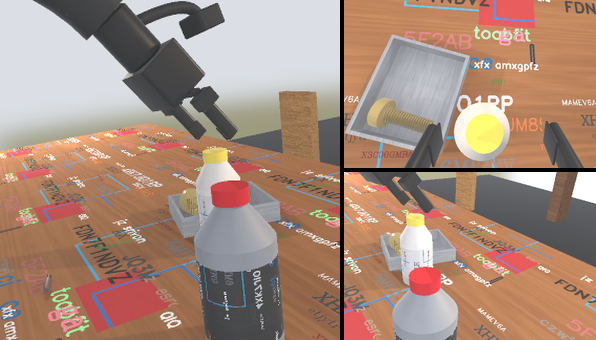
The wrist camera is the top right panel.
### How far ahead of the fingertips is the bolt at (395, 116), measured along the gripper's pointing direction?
8.9 cm

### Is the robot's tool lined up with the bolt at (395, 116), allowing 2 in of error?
no

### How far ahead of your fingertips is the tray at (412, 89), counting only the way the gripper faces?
13.7 cm

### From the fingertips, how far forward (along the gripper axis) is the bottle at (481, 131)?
1.5 cm

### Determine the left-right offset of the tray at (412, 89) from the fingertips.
12.1 cm left

